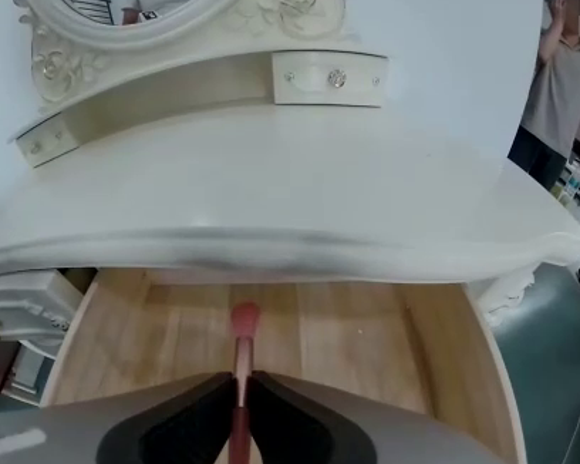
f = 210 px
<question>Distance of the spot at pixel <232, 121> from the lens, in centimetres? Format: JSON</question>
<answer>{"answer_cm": 28}</answer>
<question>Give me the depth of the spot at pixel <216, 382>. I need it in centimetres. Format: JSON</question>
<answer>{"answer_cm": 8}</answer>
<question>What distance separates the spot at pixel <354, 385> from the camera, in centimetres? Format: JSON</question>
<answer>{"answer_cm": 16}</answer>
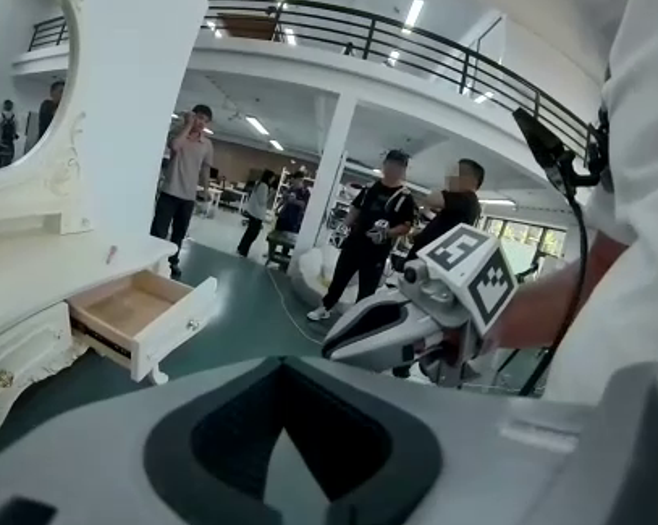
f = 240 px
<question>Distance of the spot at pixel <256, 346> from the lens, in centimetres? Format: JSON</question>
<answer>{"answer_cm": 171}</answer>
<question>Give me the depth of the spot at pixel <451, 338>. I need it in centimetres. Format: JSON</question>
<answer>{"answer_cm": 23}</answer>
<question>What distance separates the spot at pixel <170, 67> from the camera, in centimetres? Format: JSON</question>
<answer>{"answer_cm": 85}</answer>
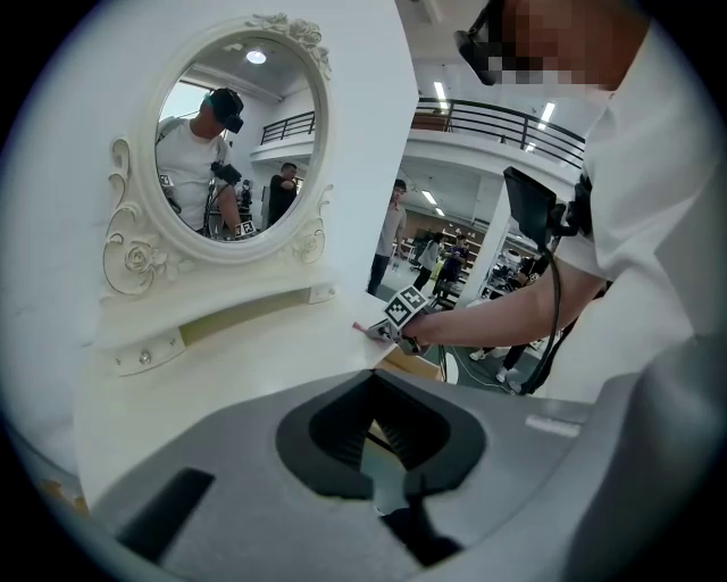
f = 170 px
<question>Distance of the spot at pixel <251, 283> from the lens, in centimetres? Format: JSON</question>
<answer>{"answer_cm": 43}</answer>
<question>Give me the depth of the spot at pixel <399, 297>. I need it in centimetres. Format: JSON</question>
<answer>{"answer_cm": 38}</answer>
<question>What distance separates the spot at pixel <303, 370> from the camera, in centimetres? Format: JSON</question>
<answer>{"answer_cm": 35}</answer>
